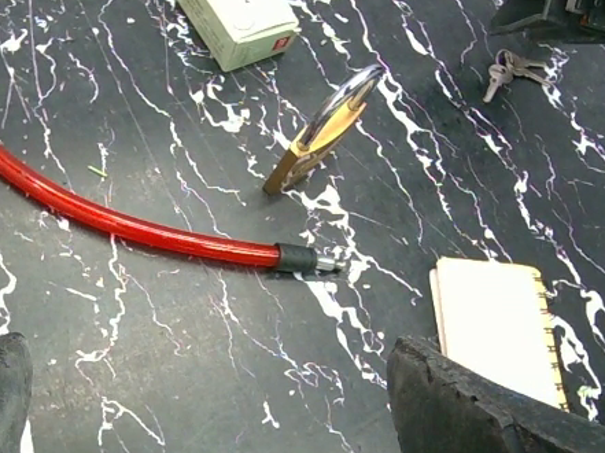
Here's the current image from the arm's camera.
- Test item: indicate whether the yellow spiral notebook is located left or right of the gripper. Reply in plain English.
- The yellow spiral notebook? right.
- How far must I translate sideways so my jaws align with the small key near (500, 74)? Reply in plain English.
- 9.2 in right, roughly.
- How much does the wrist need to advance for the fingertips to be even with the yellow spiral notebook? Reply in plain English.
- 5.3 in in the pointing direction.
- Along the approach axis, how far is the small key near (500, 74) ahead of the jaws? Reply in plain English.
- 13.8 in ahead.
